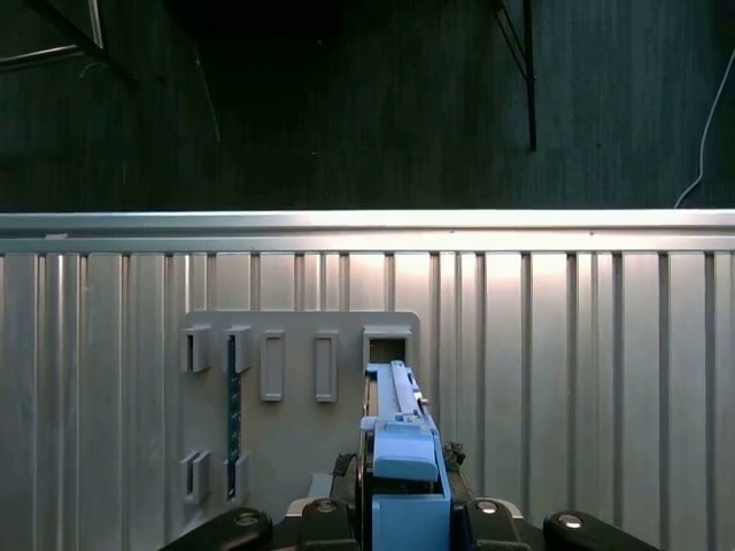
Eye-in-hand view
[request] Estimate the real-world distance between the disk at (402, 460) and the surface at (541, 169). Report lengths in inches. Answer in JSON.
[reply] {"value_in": 46.3}
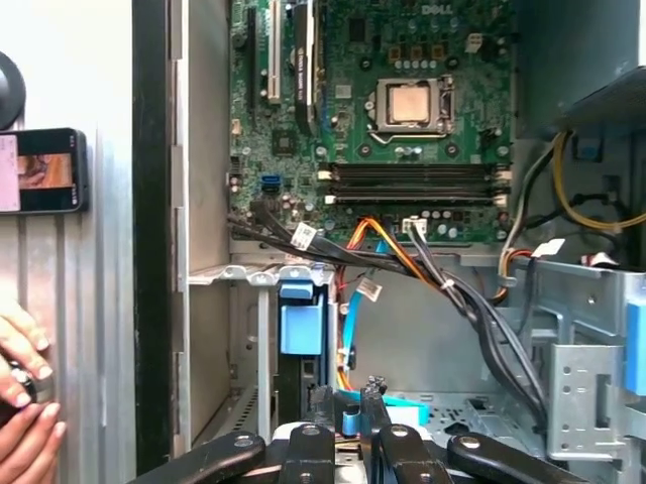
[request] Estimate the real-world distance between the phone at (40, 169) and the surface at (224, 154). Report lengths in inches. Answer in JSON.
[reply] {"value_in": 7.1}
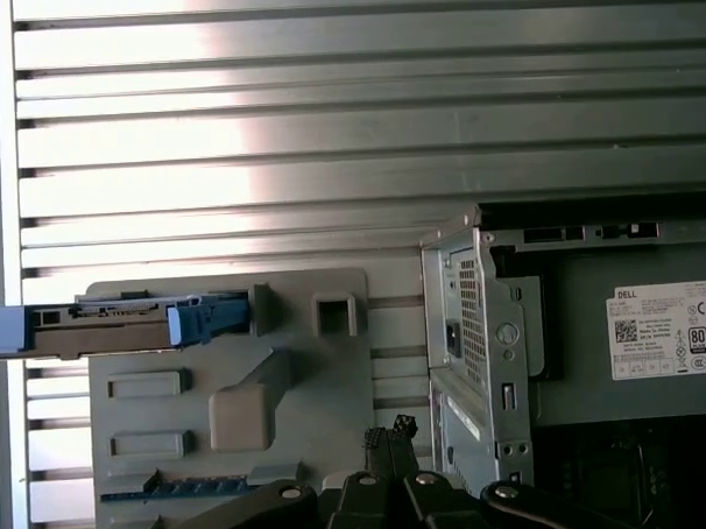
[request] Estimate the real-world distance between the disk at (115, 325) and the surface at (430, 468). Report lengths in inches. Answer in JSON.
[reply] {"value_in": 10.2}
